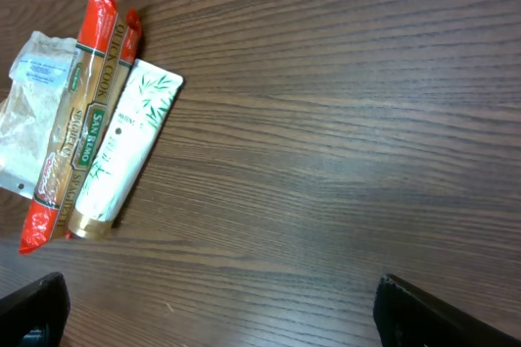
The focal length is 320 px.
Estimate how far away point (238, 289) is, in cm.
33.5
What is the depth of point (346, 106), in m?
0.285
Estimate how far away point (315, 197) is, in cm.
29.9
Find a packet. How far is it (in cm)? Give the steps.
Pixel: (110, 34)
Edges: (55, 123), (102, 136)
Span in pixels = √((102 - 55)² + (136 - 123)²) = 49 px
True span ≈ 5.3 cm
Depth = focal length × true span / span in pixels = 320 × 5.3 / 49 = 34.6 cm
